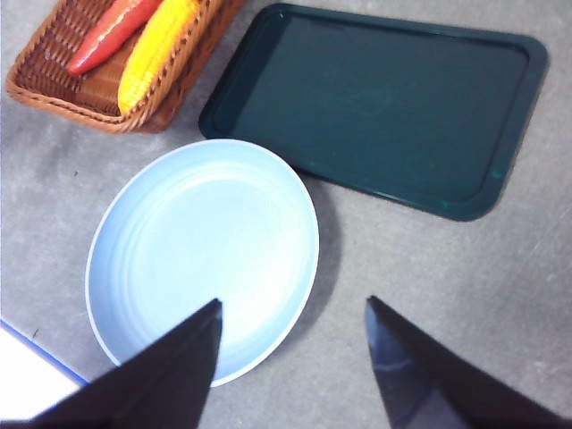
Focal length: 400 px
What translation, sideways and vertical only, points the jaws at the corn located at 154,53 in inches? Answer: 4.8 inches to the left and 2.9 inches up, roughly.
Along the hand's up/down axis, how far is the flat black tray located at 375,107 from the gripper's pointing line in inches? Answer: Nudge it 1.3 inches up.
How far do I need to slide sideways to line up with the flat black tray located at 375,107 in inches? Answer: 2.7 inches to the right to line up with the flat black tray located at 375,107.
Can you tell me the distance from the gripper's fingers to the light-blue plate located at 201,255 in inches? Answer: 8.9 inches.
